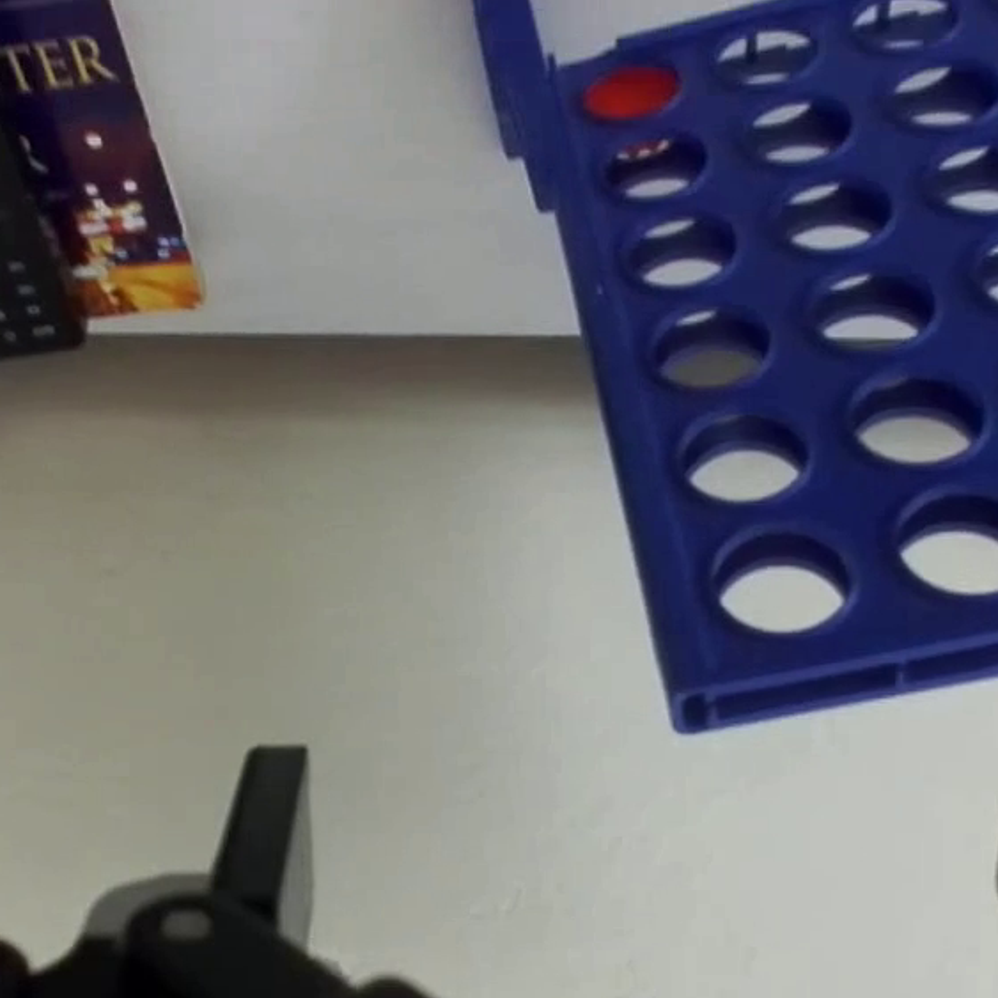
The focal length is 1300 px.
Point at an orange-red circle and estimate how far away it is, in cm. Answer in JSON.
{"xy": [631, 93], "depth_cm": 32.7}
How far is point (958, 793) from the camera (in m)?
0.445
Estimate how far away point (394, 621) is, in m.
0.459
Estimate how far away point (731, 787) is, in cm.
43.9
